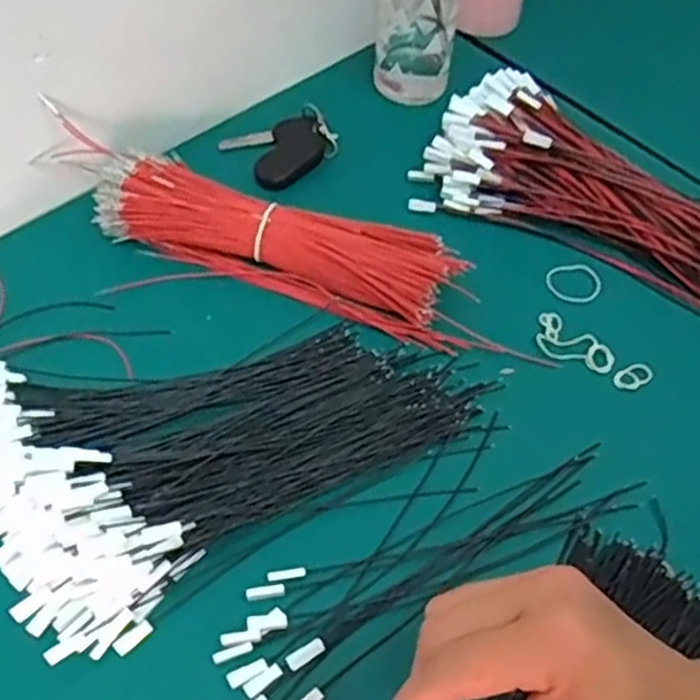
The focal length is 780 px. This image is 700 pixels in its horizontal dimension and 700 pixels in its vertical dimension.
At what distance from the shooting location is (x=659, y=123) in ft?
3.05

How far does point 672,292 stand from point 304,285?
251 millimetres

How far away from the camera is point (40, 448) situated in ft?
1.36

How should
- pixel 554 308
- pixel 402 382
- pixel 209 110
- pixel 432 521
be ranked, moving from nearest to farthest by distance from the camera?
pixel 432 521
pixel 402 382
pixel 554 308
pixel 209 110

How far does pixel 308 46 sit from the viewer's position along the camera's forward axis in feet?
2.00

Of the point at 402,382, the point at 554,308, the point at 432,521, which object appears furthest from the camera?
the point at 554,308

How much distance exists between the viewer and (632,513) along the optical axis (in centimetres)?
42.8

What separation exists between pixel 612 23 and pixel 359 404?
62.7cm

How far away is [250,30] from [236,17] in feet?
0.04

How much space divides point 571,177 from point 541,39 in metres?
0.51

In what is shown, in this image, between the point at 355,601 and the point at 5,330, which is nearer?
the point at 355,601

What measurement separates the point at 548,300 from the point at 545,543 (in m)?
0.18

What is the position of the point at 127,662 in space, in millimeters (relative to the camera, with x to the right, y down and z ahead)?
(-109, 153, 367)

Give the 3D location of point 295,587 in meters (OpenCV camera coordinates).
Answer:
(-0.028, 0.124, 0.393)

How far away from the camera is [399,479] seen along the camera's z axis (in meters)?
0.43

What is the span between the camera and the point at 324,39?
0.62 m

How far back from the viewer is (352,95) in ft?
2.06

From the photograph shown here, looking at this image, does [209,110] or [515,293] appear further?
[209,110]

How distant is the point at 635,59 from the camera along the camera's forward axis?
886 mm

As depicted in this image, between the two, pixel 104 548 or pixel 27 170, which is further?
pixel 27 170

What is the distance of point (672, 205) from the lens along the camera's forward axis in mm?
550

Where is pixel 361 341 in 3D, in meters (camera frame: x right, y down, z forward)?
(0.008, -0.003, 0.493)
